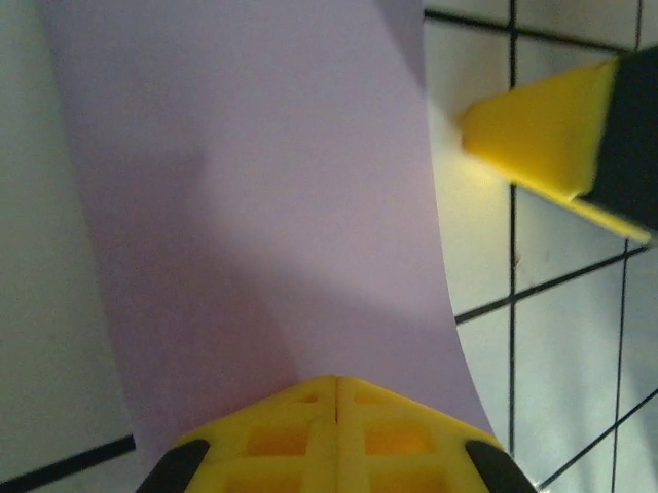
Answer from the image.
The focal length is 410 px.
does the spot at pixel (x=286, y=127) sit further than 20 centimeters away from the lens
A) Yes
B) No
B)
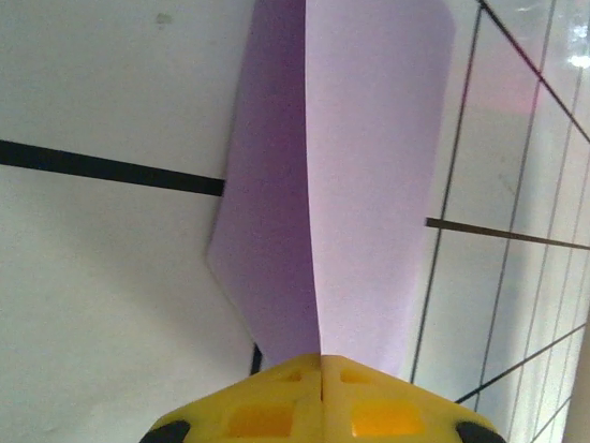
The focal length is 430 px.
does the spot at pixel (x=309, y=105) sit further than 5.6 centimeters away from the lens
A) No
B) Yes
B)
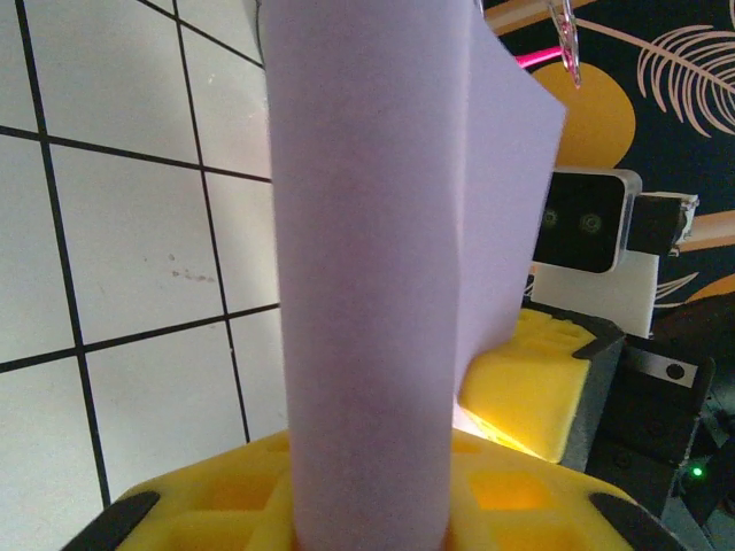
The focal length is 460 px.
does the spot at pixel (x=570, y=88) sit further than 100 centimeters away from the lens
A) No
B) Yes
A)
